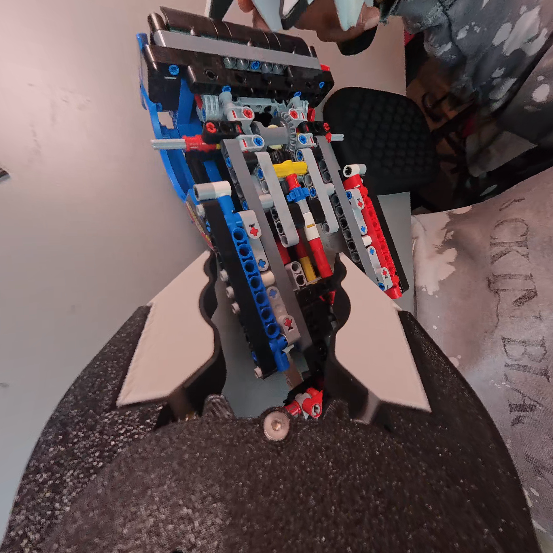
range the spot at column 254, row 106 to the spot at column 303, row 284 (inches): 4.3
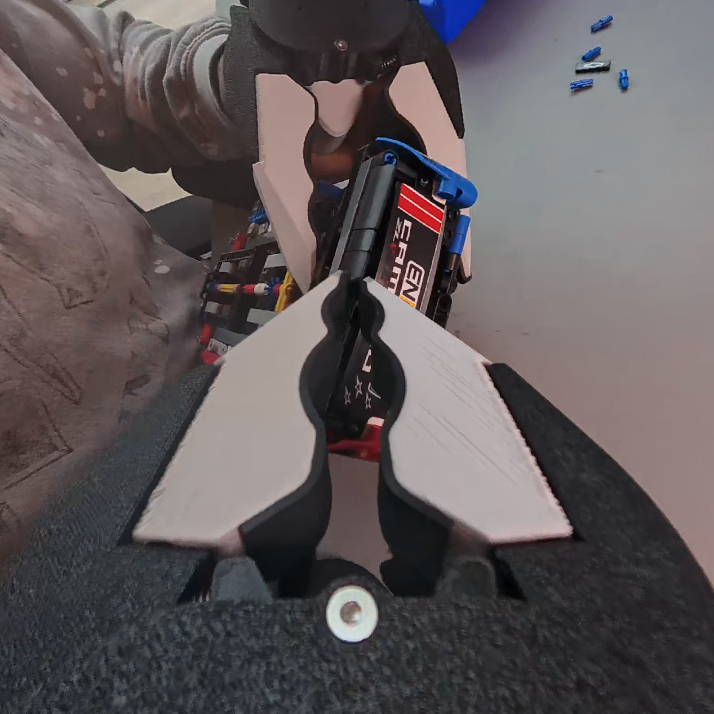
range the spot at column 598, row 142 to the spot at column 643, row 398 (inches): 7.4
